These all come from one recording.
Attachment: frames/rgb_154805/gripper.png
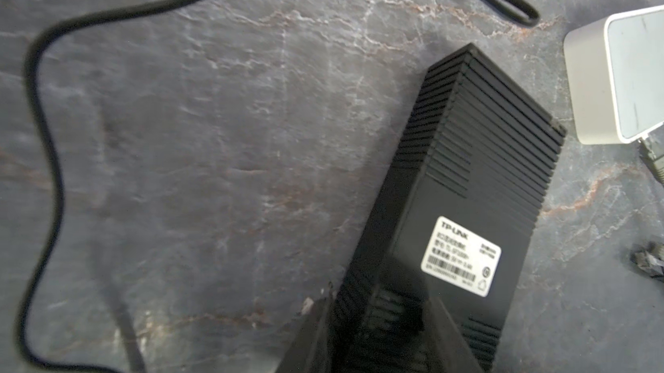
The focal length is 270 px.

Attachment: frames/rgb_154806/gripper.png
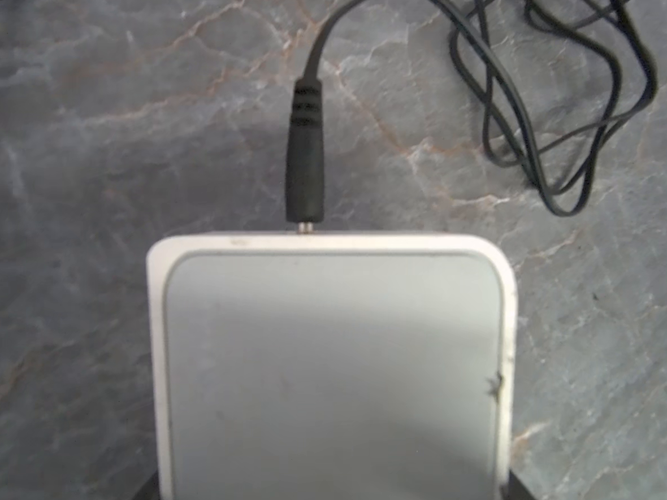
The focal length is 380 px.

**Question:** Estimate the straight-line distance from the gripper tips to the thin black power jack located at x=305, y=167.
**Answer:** 7.2 centimeters

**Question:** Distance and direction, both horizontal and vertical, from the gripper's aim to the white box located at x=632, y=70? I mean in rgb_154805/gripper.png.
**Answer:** 15.6 centimeters right, 6.1 centimeters up

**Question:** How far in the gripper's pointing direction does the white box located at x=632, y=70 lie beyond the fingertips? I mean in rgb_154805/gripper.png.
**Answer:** 10.2 centimeters

